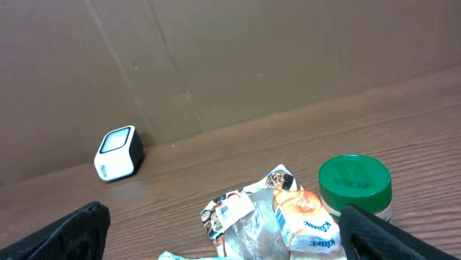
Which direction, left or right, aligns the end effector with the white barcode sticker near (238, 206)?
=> right
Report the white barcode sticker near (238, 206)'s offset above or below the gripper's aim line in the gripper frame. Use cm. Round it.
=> down: 15
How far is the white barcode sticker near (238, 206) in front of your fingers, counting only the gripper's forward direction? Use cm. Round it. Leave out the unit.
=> 17
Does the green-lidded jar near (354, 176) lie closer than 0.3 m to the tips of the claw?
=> yes
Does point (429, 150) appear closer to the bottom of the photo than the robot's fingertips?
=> no
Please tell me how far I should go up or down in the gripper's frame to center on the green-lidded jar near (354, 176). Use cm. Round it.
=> down: 7
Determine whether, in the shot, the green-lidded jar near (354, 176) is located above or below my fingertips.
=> above
